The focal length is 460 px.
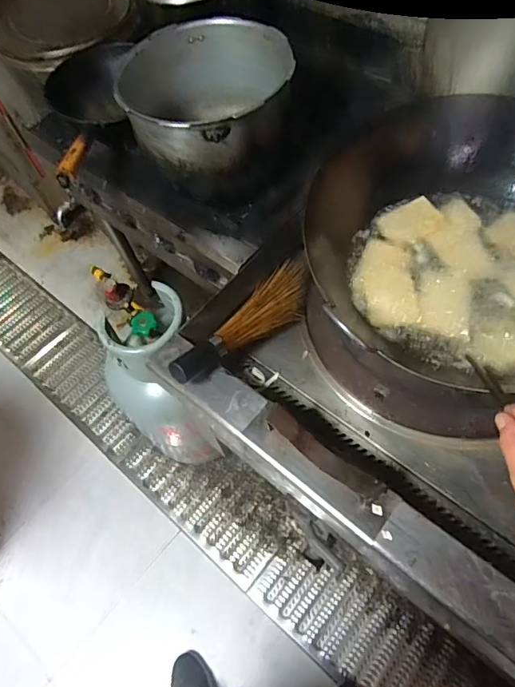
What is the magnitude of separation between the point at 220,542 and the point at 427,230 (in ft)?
3.503

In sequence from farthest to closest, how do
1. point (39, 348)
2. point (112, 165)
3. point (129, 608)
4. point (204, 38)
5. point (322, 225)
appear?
point (39, 348)
point (129, 608)
point (112, 165)
point (204, 38)
point (322, 225)

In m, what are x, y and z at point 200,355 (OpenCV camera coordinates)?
(-0.101, 0.021, 0.817)

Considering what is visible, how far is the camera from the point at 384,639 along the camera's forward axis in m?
1.217

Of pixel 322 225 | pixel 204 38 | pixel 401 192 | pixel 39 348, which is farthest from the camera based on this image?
pixel 39 348

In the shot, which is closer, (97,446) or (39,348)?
(97,446)

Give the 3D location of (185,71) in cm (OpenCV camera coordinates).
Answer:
(-15.5, -58.8, 101.4)

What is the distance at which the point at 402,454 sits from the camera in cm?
73.4

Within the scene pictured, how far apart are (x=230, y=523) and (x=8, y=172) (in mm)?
2059

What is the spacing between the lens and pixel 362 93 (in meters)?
1.124

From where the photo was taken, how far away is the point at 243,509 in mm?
1424

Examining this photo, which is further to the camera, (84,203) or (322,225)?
(84,203)

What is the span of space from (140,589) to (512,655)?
1.075 m

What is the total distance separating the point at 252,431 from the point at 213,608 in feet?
2.774

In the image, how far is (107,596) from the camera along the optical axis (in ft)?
4.360

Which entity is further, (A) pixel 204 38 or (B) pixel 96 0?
(B) pixel 96 0

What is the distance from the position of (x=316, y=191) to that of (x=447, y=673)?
48.54 inches

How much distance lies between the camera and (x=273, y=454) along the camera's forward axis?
0.693 metres

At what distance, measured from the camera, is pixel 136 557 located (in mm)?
1384

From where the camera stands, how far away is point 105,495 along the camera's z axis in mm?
1479

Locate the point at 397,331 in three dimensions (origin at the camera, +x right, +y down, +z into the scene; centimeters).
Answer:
(20.9, -1.8, 69.2)

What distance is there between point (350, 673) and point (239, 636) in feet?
0.985

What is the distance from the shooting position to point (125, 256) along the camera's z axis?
1775 millimetres
